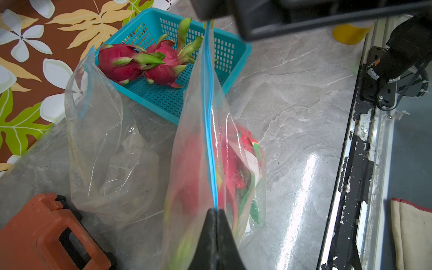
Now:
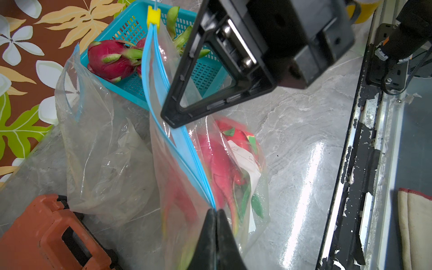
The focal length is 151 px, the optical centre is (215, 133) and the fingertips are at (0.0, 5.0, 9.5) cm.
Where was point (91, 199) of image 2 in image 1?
[99, 198]
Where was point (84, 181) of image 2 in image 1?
[92, 179]
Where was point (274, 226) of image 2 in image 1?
[275, 232]
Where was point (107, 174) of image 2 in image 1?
[115, 174]
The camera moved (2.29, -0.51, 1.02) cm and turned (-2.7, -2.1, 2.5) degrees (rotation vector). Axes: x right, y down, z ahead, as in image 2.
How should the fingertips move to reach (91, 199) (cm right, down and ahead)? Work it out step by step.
Same point in image 1: (99, 198)
Lens distortion: small
Corrected for the turn = (99, 198) rotated by (2.7, 2.1, -2.5) degrees = (112, 193)
Parallax in x = 112 − 91 = 21 px
Pixels from centre = 112 − 215 = -103 px
Depth = (focal length × move right − pixels from centre × move ahead) ÷ parallax = (151 × 2.29 − (-103) × 1.02) ÷ 21 = (345.79 − (-105.06)) ÷ 21 = 450.85 ÷ 21 = 21.5 cm
Right of the camera ≈ -17.7 cm
Down from the camera ≈ 8.7 cm
Offset = (right, down, depth) − fingertips = (-17.7, 8.7, 21.5) − (0.0, 5.0, 9.5) = (-17.7, 3.7, 12.0) cm
Between the fingers? no
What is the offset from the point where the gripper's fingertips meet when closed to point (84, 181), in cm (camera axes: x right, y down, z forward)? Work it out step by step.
Same point in image 1: (92, 179)
Lens distortion: small
Corrected for the turn = (92, 179) rotated by (2.7, 2.1, -2.5) degrees = (104, 175)
Parallax in x = 104 − 84 = 20 px
Pixels from centre = 104 − 215 = -111 px
Depth = (focal length × move right − pixels from centre × move ahead) ÷ parallax = (151 × 2.29 − (-111) × 1.02) ÷ 20 = (345.79 − (-113.22)) ÷ 20 = 459.01 ÷ 20 = 23.0 cm
Right of the camera ≈ -20.0 cm
Down from the camera ≈ 6.7 cm
Offset = (right, down, depth) − fingertips = (-20.0, 6.7, 23.0) − (0.0, 5.0, 9.5) = (-20.0, 1.7, 13.5) cm
Between the fingers? no
